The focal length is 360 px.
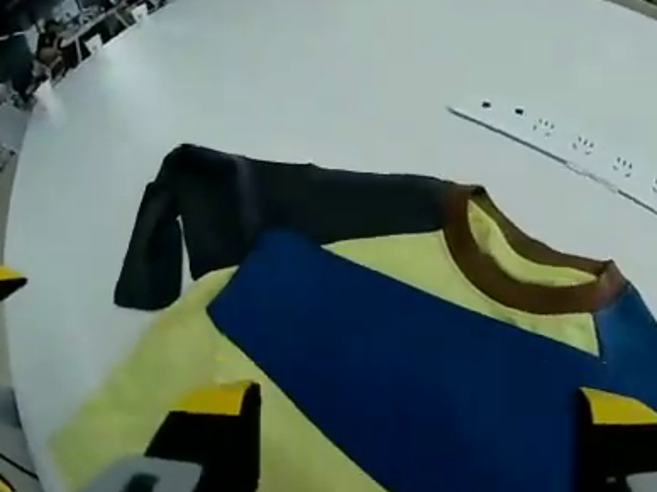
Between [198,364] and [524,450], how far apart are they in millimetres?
206

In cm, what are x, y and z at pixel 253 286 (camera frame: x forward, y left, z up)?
(24.6, 5.3, -2.8)

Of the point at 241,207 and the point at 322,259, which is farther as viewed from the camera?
the point at 241,207

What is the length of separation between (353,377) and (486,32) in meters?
0.47

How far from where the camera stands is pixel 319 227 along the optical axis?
0.862 ft

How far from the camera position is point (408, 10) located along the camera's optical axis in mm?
492

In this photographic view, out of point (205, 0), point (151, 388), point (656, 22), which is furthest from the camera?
point (205, 0)

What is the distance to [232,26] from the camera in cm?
64.2

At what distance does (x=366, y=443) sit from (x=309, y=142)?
261mm

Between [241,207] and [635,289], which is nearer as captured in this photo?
[635,289]

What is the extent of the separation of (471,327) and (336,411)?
92 millimetres

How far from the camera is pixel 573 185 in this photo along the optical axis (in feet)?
0.76

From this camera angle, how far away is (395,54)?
1.318ft

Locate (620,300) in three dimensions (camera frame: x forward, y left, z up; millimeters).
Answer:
(166, -179, -38)

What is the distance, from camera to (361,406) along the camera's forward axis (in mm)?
183

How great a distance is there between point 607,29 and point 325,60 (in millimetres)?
468

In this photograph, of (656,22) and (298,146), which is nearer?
(298,146)

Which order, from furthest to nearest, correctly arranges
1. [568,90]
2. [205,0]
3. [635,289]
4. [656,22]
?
[205,0], [656,22], [568,90], [635,289]

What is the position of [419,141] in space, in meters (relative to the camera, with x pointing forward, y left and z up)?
(0.297, -0.078, 0.093)

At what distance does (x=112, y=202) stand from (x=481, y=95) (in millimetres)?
431

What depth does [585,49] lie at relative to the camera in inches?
13.42

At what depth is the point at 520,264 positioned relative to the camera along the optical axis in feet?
0.66

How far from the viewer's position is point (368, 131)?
1.049ft
